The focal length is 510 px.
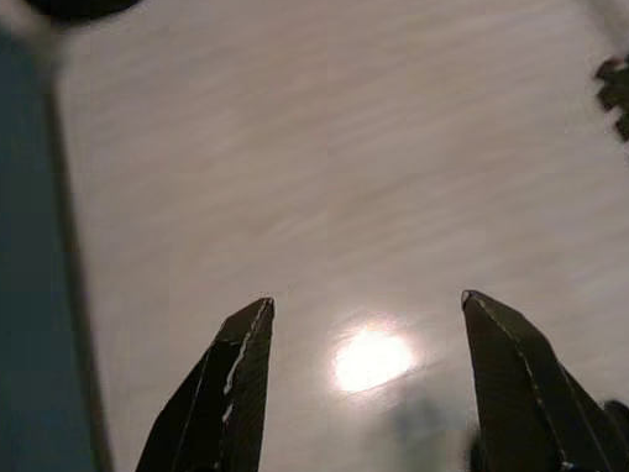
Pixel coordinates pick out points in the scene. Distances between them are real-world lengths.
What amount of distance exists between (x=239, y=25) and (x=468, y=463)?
0.787 m

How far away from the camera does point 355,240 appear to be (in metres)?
0.780

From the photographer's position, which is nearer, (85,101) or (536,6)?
(536,6)

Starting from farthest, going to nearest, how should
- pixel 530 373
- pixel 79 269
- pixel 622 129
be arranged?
1. pixel 79 269
2. pixel 622 129
3. pixel 530 373

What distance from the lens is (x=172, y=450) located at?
2.89 inches

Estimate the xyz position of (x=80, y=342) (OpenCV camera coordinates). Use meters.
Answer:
(-0.358, 0.164, 0.791)

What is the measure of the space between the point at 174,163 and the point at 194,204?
0.084 m

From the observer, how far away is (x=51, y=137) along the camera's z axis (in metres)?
0.923

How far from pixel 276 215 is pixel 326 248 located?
0.326 ft

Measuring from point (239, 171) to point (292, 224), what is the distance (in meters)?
0.130

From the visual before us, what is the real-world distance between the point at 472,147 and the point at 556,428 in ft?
2.490

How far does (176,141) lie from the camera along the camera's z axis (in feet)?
2.860

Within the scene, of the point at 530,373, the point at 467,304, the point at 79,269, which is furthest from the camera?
the point at 79,269

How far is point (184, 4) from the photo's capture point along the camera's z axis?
94.0cm

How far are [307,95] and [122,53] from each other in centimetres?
36.8

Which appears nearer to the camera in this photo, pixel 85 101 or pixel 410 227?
pixel 410 227

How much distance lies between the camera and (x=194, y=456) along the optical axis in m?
0.072

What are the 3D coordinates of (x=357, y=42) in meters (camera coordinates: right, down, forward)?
(0.073, -0.326, 0.849)

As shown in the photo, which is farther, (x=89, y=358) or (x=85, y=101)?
(x=85, y=101)

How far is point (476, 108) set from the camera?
2.596 ft

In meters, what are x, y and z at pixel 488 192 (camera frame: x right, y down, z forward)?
(0.266, -0.067, 0.764)

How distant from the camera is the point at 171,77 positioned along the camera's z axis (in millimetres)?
905

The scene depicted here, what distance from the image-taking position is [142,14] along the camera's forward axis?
955 mm
